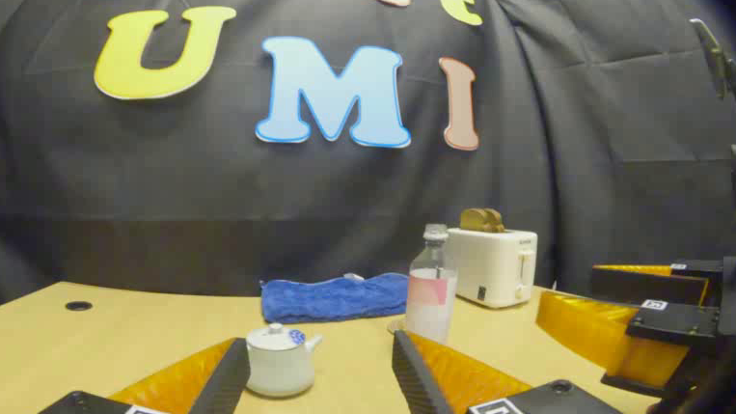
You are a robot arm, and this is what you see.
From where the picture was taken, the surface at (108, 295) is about 507 millimetres away.
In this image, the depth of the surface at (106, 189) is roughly 551 millimetres.
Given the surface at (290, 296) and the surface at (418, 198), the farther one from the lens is the surface at (418, 198).
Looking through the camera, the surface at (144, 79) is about 606 millimetres away.
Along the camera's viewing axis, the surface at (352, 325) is 563 millimetres out.
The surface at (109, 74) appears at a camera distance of 566 millimetres.
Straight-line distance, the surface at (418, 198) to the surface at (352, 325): 457 millimetres.
